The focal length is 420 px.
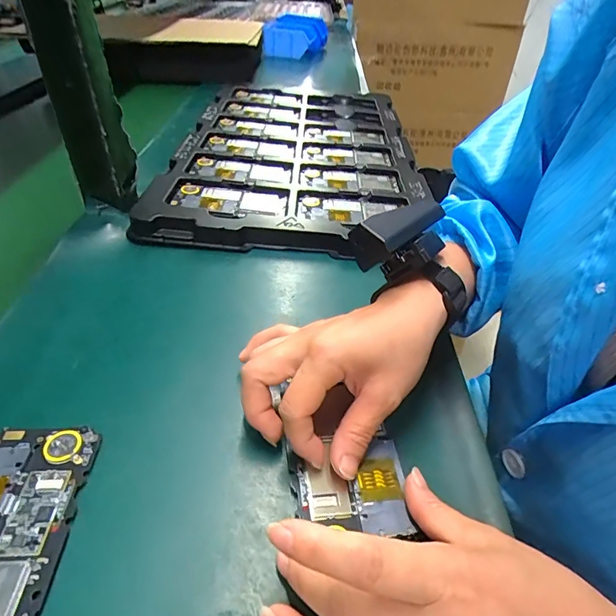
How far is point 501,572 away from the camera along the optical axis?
0.556 feet

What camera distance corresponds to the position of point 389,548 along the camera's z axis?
165mm

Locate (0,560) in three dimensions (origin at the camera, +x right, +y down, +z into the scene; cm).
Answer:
(-15.0, 12.3, 20.6)

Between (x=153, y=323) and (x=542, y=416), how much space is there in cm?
29.5

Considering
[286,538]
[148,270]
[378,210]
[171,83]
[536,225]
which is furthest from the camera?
[171,83]

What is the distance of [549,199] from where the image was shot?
0.812ft

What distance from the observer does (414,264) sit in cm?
28.1

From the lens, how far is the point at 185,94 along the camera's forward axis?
858 millimetres

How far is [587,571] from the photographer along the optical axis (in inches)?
8.30

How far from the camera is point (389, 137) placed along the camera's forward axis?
0.691 metres

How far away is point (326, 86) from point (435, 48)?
0.463 metres

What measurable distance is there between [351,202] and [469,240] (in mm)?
230

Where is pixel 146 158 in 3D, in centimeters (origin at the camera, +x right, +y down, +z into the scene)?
(-23.1, -21.4, 60.5)

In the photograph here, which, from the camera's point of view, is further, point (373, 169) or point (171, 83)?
point (171, 83)

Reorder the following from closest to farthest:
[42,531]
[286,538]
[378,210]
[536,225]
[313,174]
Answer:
[286,538] → [42,531] → [536,225] → [378,210] → [313,174]

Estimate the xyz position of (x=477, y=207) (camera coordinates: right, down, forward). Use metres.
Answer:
(0.123, -0.073, 0.307)

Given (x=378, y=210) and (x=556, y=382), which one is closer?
(x=556, y=382)

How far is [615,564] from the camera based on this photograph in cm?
19.5

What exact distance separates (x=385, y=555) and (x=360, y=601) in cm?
2.6

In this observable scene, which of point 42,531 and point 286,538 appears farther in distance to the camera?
point 42,531

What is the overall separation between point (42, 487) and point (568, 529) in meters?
0.283

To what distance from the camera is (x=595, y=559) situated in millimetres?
205

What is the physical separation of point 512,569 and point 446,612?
0.114 feet
